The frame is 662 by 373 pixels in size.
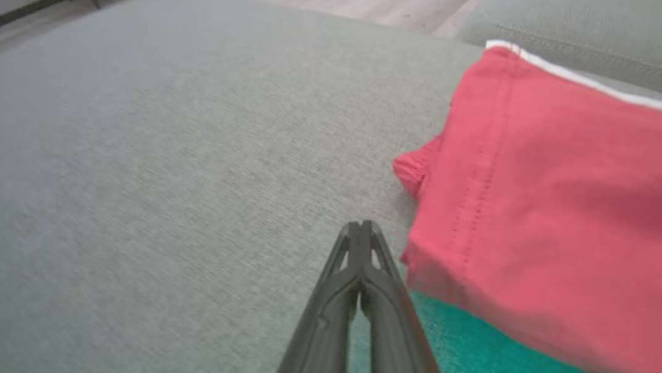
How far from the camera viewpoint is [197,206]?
0.156 metres

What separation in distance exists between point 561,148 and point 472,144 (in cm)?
3.0

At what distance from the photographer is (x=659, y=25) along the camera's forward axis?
312 millimetres

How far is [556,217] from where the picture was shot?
0.297ft

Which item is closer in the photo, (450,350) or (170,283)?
(450,350)

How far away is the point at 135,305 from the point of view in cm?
12.8

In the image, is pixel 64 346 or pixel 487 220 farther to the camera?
pixel 64 346

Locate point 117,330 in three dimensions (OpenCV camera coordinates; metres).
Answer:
(-0.085, 0.057, 0.123)

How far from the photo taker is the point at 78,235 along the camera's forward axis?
6.23 inches

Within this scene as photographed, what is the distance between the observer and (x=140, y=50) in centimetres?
29.7

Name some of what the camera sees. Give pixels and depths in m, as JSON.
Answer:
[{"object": "garment", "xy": [580, 194], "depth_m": 0.092}]

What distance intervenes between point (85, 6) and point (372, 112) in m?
2.134

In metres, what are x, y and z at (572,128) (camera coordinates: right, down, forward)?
(0.088, -0.021, 0.104)

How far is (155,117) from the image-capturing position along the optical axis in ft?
0.705

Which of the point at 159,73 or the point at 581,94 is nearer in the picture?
the point at 581,94

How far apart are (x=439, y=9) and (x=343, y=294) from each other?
1.491 m

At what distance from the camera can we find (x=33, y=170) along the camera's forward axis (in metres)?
0.198

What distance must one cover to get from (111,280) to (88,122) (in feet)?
0.459
